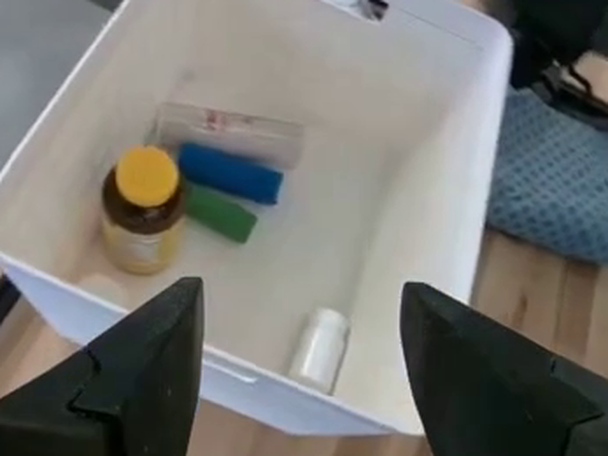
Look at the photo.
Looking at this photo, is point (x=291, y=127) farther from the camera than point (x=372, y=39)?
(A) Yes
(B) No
(A)
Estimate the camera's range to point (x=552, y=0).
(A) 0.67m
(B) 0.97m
(A)
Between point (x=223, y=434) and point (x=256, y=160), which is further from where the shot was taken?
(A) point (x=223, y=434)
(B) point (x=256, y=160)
(B)
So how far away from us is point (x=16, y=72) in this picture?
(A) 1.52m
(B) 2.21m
(A)
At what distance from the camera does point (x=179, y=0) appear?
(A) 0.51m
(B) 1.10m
(A)
